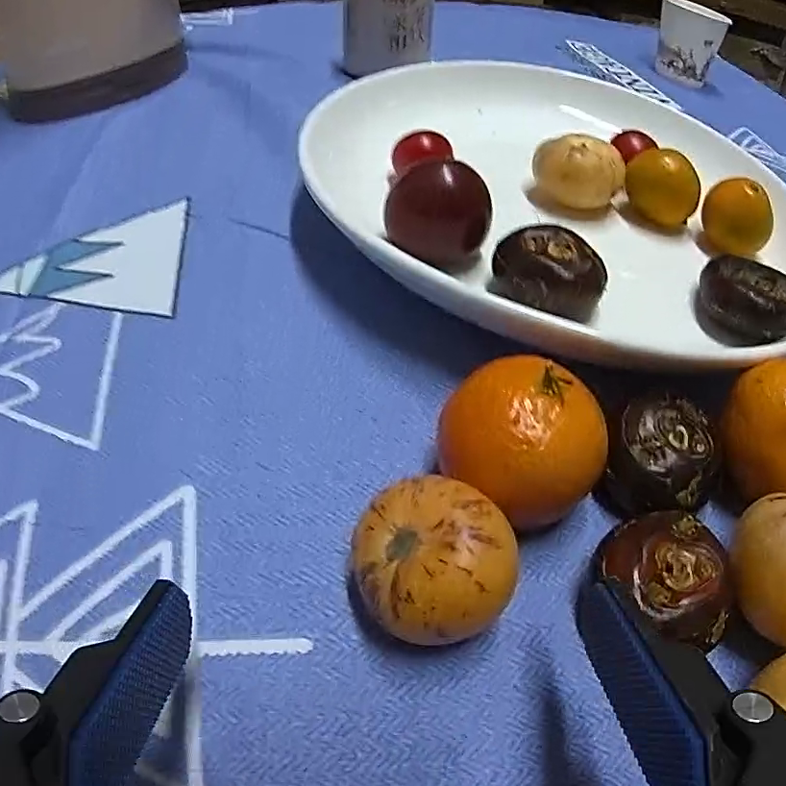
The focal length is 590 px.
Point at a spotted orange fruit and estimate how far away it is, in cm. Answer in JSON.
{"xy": [435, 559], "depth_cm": 12.1}
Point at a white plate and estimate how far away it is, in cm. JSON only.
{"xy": [483, 103], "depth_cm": 31.2}
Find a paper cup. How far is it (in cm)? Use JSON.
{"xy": [692, 40], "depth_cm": 41.2}
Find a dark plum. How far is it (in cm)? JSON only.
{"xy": [437, 210], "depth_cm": 19.6}
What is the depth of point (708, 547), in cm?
13.5
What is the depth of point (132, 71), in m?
0.352
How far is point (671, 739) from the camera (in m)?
0.071
